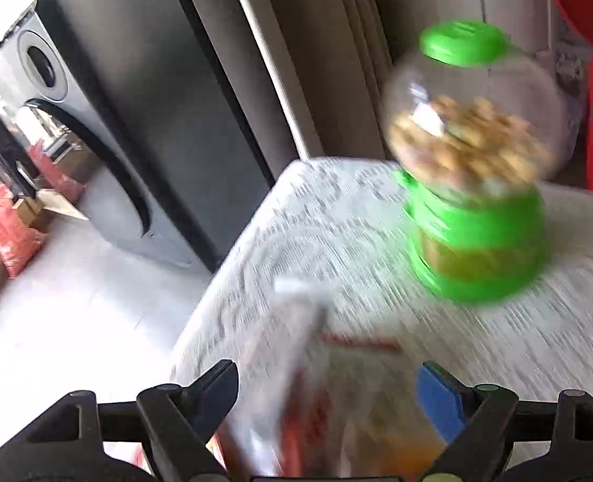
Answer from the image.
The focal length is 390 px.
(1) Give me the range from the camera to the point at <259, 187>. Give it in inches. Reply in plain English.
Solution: Looking through the camera, the point at <259, 187> is about 26.7in away.
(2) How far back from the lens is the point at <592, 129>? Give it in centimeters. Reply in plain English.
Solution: Seen from the camera, the point at <592, 129> lies at a depth of 42.8cm.
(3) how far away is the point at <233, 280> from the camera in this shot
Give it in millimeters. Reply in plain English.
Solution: From the lens, the point at <233, 280> is about 285mm away.
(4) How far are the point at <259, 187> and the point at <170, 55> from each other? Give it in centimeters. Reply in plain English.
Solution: The actual distance between the point at <259, 187> and the point at <170, 55> is close to 27.3cm.
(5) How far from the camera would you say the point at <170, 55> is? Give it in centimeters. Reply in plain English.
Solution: Looking through the camera, the point at <170, 55> is about 51.7cm away.
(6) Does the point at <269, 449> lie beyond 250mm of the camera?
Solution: Nope.
